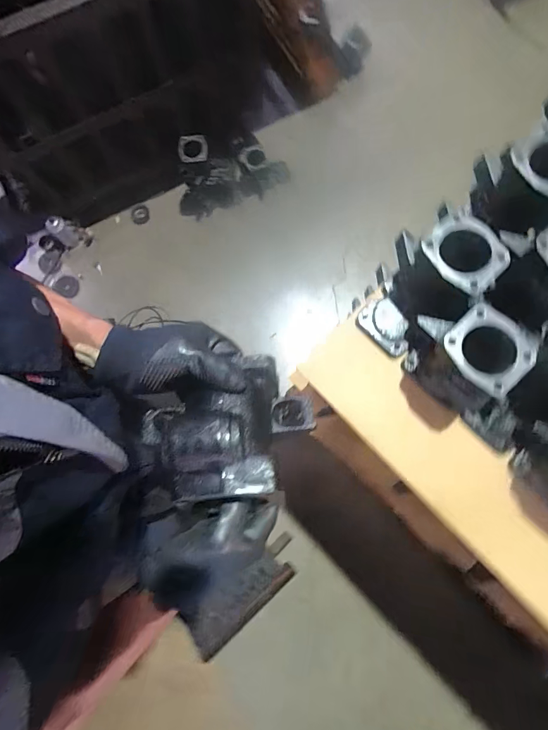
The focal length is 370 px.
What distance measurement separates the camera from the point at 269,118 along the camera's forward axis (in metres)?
1.651

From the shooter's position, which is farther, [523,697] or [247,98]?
[247,98]

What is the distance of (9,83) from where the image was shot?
996 millimetres

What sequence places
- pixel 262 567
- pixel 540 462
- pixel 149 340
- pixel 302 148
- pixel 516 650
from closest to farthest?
pixel 149 340 → pixel 540 462 → pixel 262 567 → pixel 516 650 → pixel 302 148

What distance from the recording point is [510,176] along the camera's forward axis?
27.69 inches

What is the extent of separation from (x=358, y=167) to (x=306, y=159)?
266 millimetres

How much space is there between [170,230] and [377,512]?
1321 mm

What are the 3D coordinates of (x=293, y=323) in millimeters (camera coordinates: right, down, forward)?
(79, -165, 1483)

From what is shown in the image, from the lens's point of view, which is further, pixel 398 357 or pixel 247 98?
pixel 247 98

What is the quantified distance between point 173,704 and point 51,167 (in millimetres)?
1789

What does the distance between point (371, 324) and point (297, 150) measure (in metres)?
1.467

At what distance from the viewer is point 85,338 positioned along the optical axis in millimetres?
347

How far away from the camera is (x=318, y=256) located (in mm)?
1533

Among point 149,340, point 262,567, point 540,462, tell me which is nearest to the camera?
point 149,340

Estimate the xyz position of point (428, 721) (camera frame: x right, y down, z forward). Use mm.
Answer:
(486, 1121, 1172)

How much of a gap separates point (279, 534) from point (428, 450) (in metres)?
0.819

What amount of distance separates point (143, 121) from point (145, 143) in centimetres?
6.1

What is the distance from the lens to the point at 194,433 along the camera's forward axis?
326 mm

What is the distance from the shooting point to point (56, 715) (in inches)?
11.51

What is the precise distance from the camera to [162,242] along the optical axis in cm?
154.9

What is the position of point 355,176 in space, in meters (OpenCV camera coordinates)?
(0.402, -0.934, 1.845)

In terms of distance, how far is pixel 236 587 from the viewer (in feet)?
3.141

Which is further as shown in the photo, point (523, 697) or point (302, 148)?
point (302, 148)
